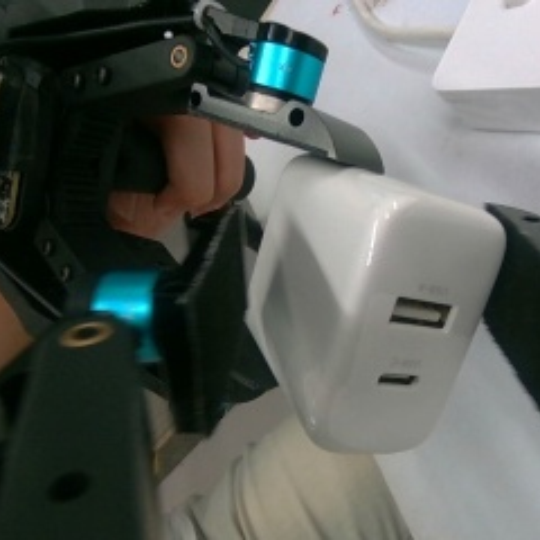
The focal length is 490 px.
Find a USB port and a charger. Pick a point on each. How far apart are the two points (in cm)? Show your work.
USB port: at (415, 311), depth ≈ 9.1 cm
Charger: at (379, 262), depth ≈ 8.4 cm
Offset across the image ≈ 1.2 cm
Depth offset = 9.1 - 8.4 = 0.7 cm
Straight-line distance = sqrt(offset across the image^2 + depth offset^2) = sqrt(1.2^2 + 0.7^2) = 1.4 cm
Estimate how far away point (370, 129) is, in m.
0.28
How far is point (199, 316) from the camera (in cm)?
7.7
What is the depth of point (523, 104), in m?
0.18
